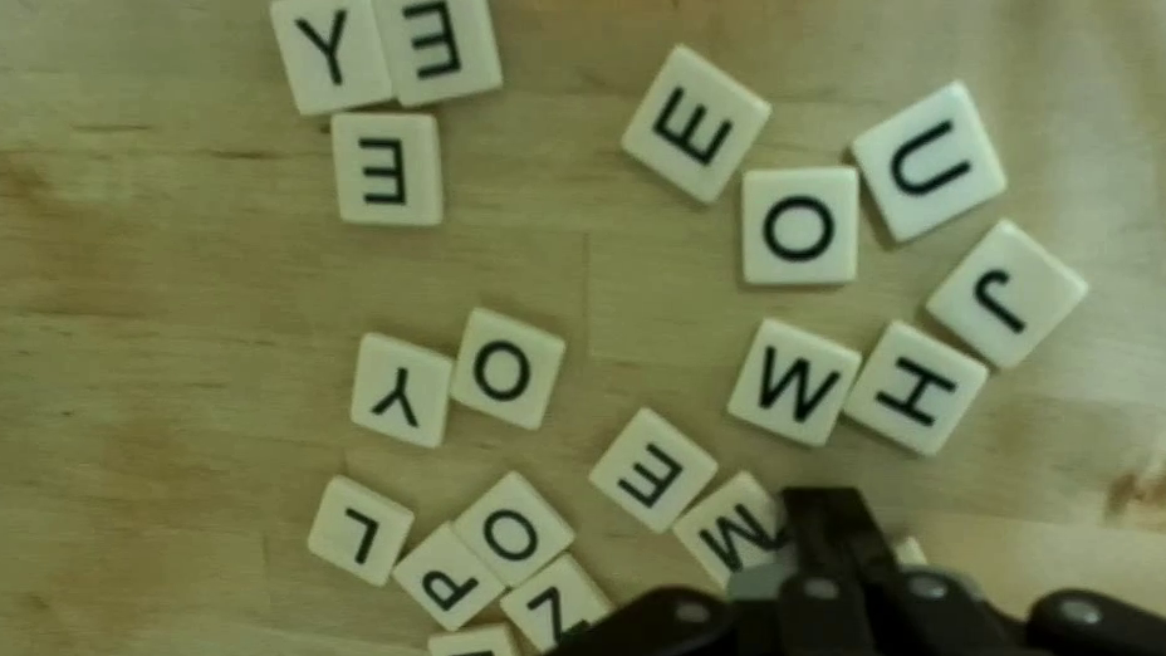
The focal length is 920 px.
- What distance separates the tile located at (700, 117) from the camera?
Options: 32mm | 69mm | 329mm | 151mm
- 151mm
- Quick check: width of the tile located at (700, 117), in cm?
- 1.9cm
